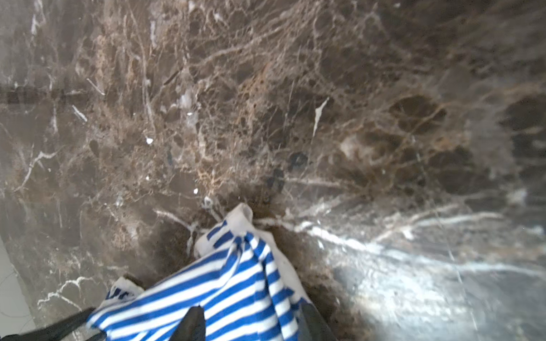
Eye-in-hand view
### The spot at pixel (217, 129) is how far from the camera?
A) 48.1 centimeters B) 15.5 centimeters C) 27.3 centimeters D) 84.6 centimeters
B) 15.5 centimeters

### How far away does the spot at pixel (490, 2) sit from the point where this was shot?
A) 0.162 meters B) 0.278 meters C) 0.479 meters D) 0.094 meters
D) 0.094 meters

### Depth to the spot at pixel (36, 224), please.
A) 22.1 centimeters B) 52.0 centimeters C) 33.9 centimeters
C) 33.9 centimeters

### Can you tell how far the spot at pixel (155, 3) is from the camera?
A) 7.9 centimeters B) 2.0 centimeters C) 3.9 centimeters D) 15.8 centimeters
D) 15.8 centimeters

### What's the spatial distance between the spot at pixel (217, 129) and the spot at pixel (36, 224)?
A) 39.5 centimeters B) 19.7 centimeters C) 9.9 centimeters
A) 39.5 centimeters

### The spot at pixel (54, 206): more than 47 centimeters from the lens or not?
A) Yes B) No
B) No

